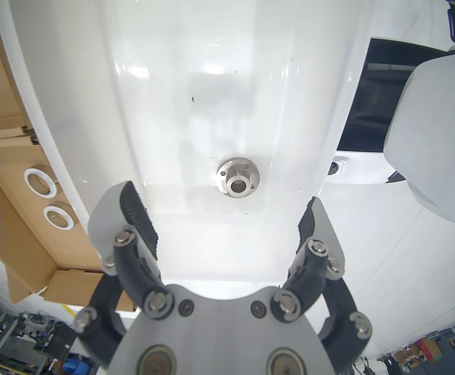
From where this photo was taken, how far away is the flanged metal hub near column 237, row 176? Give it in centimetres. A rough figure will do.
20 centimetres
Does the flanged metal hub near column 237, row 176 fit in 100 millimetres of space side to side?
yep
